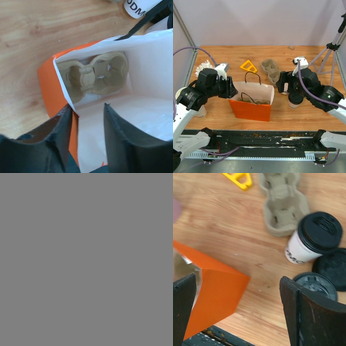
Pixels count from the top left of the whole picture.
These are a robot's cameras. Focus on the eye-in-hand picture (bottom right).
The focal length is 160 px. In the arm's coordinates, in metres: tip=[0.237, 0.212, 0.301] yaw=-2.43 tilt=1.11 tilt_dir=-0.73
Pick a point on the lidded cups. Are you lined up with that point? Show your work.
Lidded cups: pixel (316, 234)
Spot straight below the gripper: (268, 287)
Gap right in the picture ≈ 0.107 m
Gap up in the picture ≈ 0.091 m
Picture right, in the arm's axes = (cos(yaw), sin(yaw)) = (cos(-2.43), sin(-2.43)) = (-0.757, -0.653)
Picture up, in the arm's axes = (-sin(yaw), cos(yaw)) = (0.653, -0.757)
Move = gap right * picture right + gap up * picture up = 0.107 * (-0.757, -0.653) + 0.091 * (0.653, -0.757) = (-0.022, -0.139) m
New position = tip + move = (0.237, 0.212) + (-0.022, -0.139) = (0.215, 0.073) m
Distance to move = sqrt((-0.022)^2 + (-0.139)^2) = 0.141 m
Lined up (within 0.02 m)? 0.141 >= 0.02, so no
